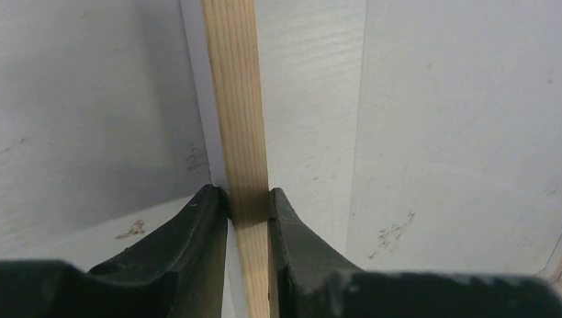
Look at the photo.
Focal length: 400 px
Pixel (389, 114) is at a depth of seven inches.
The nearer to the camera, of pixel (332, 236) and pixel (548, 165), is pixel (332, 236).
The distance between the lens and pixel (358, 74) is six inches.
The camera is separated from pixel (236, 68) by five inches.
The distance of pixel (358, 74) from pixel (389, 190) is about three inches.
